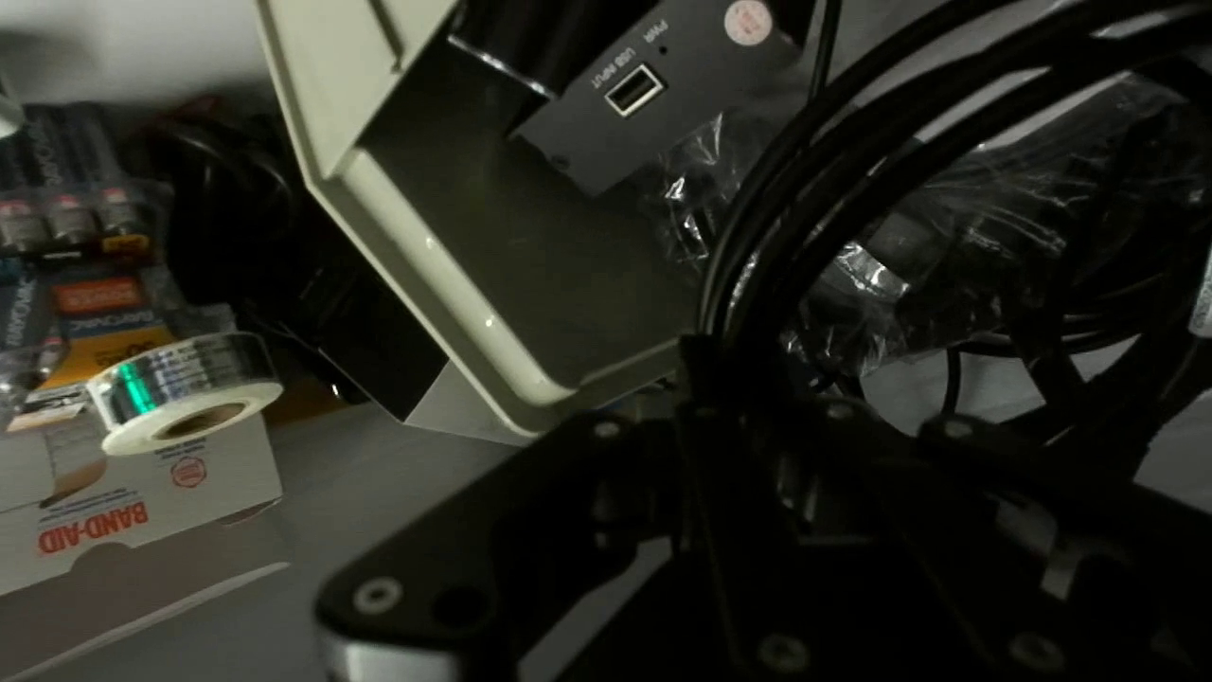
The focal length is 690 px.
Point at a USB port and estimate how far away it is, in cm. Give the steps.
Position in the image: (634, 89)
Edge pixels: (613, 108), (657, 72)
Size in the image = √((657 − 613)² + (108 − 72)²) = 57 px
Real size ≈ 1.5 cm
Distance from the camera = focal length × real size / size in the image = 690 × 1.5 / 57 = 18.2 cm
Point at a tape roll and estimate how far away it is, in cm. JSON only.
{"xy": [185, 387], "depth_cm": 24.4}
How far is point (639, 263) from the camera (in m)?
0.24
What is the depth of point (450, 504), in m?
0.10
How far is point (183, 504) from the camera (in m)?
0.32
